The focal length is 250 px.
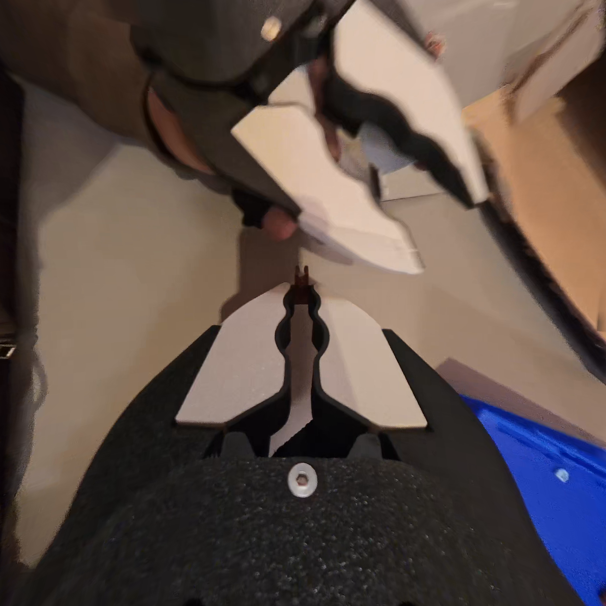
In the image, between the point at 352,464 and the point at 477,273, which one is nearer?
the point at 352,464

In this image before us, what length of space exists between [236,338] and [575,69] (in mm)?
268

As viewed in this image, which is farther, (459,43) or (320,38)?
(459,43)

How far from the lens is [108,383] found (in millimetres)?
198

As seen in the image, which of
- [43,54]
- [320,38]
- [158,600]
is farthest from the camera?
[43,54]

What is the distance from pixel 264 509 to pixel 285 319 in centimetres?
6.2

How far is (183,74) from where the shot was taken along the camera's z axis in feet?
0.299

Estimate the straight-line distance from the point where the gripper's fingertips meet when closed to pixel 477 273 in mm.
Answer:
162

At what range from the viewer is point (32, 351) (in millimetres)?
198

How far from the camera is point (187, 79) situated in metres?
0.092

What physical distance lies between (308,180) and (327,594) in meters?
0.109

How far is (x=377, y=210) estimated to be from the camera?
0.099 m

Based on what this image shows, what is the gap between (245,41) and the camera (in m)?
0.092

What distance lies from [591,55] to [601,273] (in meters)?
0.154

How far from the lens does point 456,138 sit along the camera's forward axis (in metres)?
0.102

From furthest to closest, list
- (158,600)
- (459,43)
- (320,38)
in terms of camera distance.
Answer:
(459,43) → (320,38) → (158,600)

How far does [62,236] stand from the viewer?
0.667 feet

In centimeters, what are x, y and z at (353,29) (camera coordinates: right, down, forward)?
(2.0, -10.6, 9.9)

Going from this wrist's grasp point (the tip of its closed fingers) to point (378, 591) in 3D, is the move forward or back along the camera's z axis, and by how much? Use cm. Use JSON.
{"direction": "back", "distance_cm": 10.7}

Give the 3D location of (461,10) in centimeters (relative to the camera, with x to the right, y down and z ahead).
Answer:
(13.9, -25.5, 22.2)

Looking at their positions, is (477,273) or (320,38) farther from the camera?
(477,273)

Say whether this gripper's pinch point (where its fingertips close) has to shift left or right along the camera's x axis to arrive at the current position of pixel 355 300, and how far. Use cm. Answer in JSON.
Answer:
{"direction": "right", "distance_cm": 4.4}

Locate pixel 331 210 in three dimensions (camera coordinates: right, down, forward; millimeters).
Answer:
(11, -36, 98)

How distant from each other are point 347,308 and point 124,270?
190mm

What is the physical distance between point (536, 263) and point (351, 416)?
24.4 cm

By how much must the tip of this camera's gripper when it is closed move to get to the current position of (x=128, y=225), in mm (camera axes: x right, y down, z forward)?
(-140, -54, 61)

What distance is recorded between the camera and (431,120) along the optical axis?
0.101m
